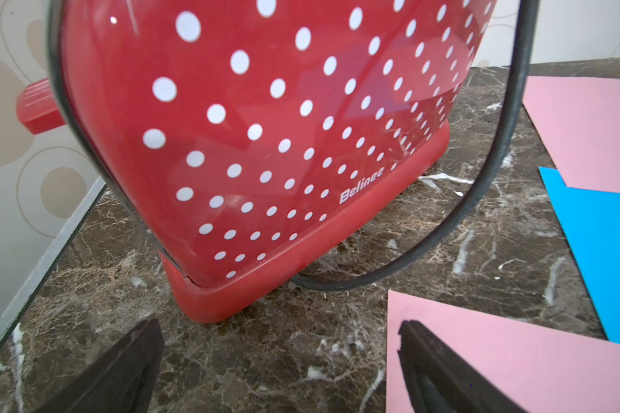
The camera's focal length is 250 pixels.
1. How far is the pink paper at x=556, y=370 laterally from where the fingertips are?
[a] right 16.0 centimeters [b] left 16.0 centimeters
[a]
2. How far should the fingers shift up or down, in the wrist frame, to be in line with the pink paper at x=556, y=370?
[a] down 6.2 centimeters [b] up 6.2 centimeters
[a]
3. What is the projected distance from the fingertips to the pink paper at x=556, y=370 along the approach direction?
2.1 centimeters.
